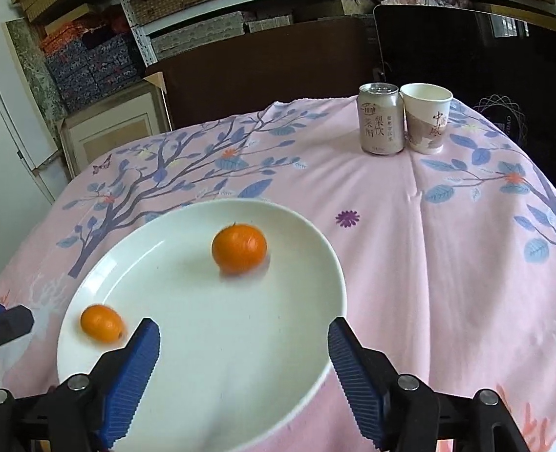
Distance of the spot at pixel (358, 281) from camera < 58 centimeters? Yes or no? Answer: Yes.
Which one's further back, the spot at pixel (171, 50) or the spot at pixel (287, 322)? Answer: The spot at pixel (171, 50).
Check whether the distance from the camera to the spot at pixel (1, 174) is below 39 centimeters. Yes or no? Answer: No.
